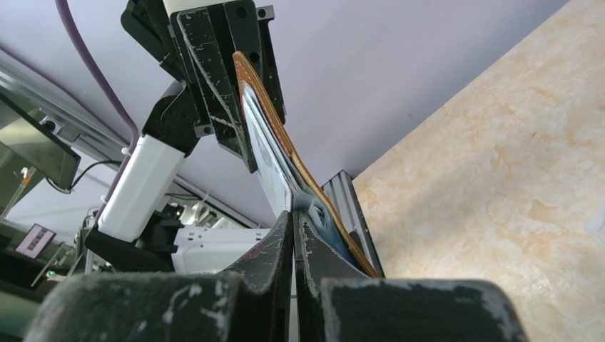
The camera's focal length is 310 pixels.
Looking through the camera, the spot at pixel <395, 276> is about 51.2 cm away.
The distance separating the spot at pixel <395, 276> and the spot at pixel <402, 239> is roughly 6.7 cm.
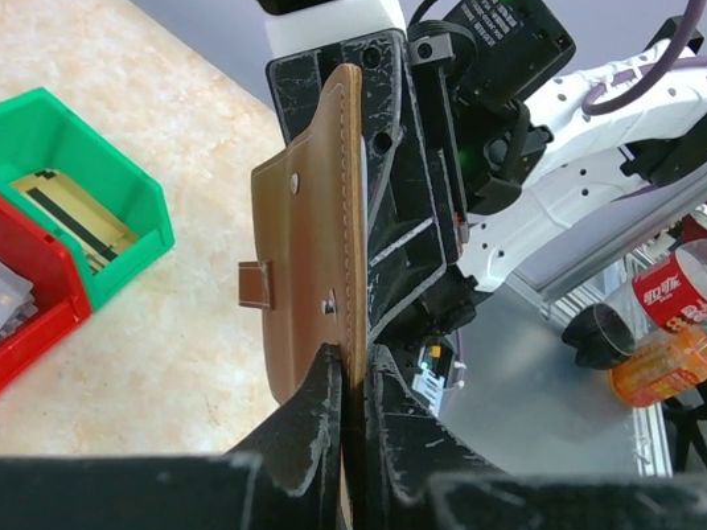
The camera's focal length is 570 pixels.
Looking through the camera, the spot at pixel <175, 245> is about 61.6 cm away.
The distance separating the spot at pixel <690, 225> and the spot at pixel <120, 60> is roughly 123.6 cm.
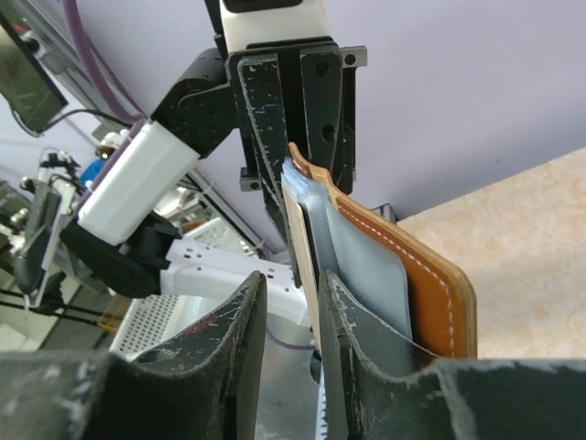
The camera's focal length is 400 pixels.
Looking through the camera, the spot at pixel <282, 257> is about 87.2 cm away.
The distance separating the spot at pixel <282, 257> and the spot at pixel <497, 60> is roughly 54.3 cm.
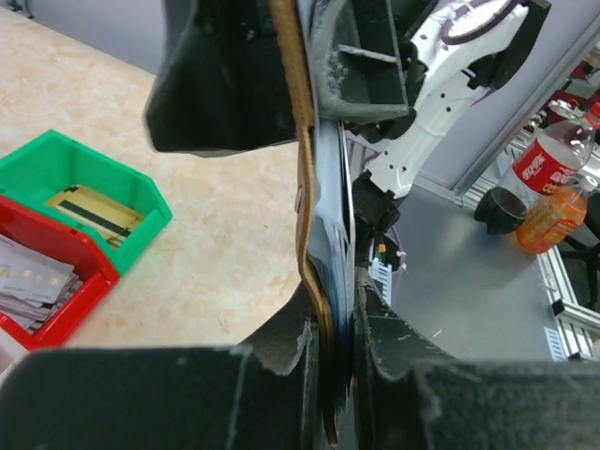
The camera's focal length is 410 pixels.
Looking through the camera, the spot at pixel <26, 125> is about 65.0 cm away.
The distance separating the spot at pixel <170, 300> and the spot at pixel <258, 170> is roughly 31.5 cm.
